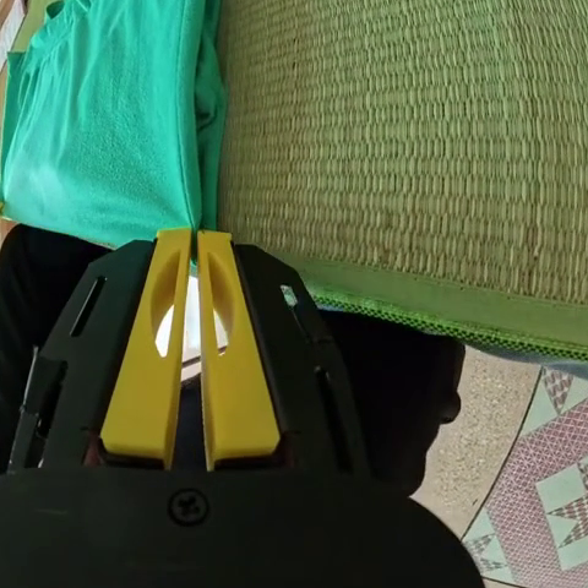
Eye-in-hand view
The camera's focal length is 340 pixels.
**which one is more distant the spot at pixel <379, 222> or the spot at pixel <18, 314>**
the spot at pixel <18, 314>

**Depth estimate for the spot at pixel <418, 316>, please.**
roughly 161 mm

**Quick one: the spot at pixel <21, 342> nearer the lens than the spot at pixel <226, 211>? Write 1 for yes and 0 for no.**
0

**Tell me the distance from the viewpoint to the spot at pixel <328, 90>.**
roughly 171 mm

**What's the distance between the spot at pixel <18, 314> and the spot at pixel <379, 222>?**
roughly 569 mm

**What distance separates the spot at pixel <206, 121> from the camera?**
roughly 205 mm

